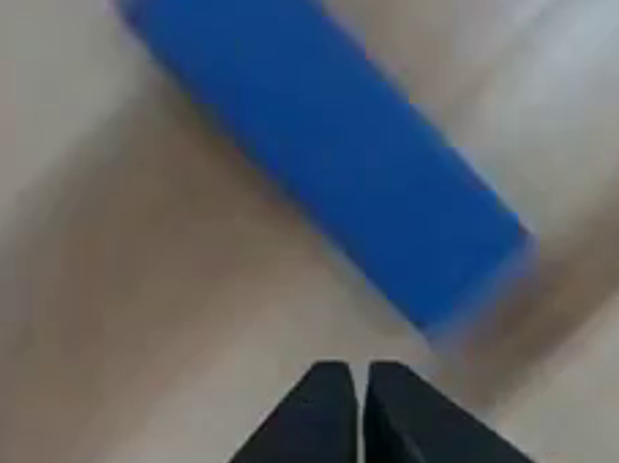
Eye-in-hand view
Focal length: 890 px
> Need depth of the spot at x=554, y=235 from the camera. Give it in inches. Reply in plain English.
From the lens, the spot at x=554, y=235 is about 6.4 inches away.
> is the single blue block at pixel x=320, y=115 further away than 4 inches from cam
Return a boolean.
true
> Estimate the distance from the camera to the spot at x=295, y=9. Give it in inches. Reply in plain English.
The spot at x=295, y=9 lies at roughly 6.0 inches from the camera.
